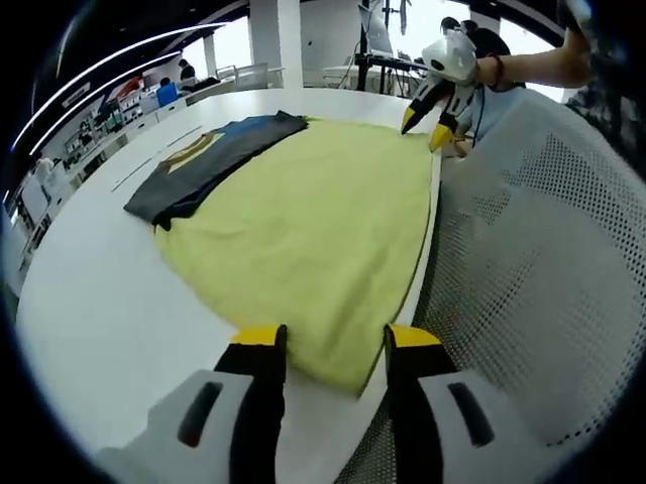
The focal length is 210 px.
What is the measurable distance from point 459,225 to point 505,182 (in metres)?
0.06

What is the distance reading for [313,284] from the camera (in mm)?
145

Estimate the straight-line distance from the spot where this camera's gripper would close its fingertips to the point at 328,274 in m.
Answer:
0.04

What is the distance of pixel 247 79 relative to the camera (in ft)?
6.87

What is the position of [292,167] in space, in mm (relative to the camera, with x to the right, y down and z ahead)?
(-49, -82, 244)

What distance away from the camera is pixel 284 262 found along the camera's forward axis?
0.16m

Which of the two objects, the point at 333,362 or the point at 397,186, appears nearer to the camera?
the point at 333,362

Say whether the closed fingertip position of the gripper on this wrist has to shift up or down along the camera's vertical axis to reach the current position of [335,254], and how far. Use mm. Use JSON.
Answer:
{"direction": "up", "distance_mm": 37}

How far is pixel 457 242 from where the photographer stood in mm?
164

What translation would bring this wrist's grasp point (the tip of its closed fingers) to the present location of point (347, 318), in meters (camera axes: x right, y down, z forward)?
(0.012, 0.002, 0.005)

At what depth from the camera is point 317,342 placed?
11.8cm

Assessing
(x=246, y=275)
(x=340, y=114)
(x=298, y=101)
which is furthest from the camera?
(x=298, y=101)

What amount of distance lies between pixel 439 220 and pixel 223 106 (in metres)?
0.75

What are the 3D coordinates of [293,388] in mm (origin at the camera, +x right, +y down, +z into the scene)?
(-23, 89, 100)

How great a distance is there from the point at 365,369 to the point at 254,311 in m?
0.08

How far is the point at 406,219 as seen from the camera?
18.9 cm

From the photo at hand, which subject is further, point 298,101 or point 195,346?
point 298,101

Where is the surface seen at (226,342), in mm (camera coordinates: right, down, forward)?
(-70, 70, 116)

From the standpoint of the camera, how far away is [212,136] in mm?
340

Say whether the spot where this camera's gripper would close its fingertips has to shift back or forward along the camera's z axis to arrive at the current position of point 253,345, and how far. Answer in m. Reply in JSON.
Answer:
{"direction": "back", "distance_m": 0.038}

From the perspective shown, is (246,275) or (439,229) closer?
(246,275)

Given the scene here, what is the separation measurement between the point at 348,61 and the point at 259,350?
358.4 cm

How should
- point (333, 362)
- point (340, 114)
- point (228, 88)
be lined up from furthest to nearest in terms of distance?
point (228, 88), point (340, 114), point (333, 362)

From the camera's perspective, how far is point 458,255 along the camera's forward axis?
0.16 m

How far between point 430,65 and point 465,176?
19.5cm

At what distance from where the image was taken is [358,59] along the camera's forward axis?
0.66 metres

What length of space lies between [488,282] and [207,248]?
0.22 metres
